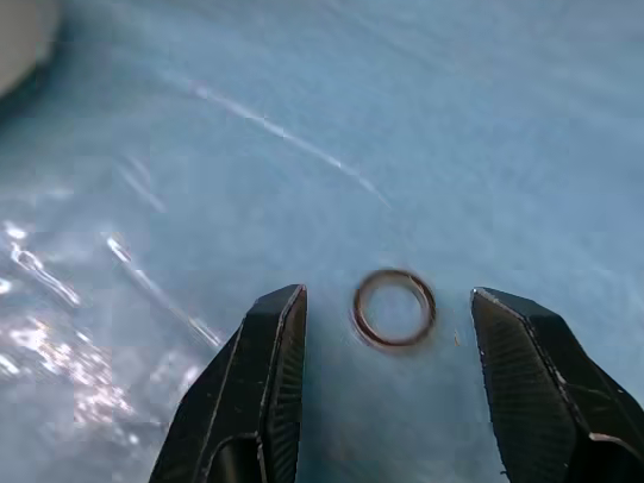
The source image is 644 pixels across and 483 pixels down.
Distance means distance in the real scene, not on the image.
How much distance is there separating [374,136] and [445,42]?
0.059m

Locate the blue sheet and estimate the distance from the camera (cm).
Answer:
(495, 108), 16.1 cm

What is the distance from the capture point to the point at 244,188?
0.452ft

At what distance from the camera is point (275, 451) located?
6.5cm

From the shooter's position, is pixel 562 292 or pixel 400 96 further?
pixel 400 96

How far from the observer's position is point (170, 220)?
13.3 centimetres

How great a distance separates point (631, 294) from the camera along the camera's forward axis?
12.3 centimetres

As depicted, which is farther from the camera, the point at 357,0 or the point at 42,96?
the point at 357,0

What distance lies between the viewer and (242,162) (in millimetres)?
143

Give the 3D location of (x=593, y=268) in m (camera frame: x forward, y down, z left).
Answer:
(0.127, 0.007, -0.075)

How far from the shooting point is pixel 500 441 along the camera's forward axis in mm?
87

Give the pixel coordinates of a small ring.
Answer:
(395,308)

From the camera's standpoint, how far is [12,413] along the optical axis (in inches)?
4.24

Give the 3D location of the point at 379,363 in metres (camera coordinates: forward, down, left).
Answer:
(0.110, 0.029, -0.013)

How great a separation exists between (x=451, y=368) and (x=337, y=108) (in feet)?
0.297

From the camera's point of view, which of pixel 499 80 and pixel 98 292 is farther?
pixel 499 80

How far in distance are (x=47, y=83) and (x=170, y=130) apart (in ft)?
0.156

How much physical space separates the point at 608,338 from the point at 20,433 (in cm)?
14.1

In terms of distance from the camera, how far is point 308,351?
0.112 metres
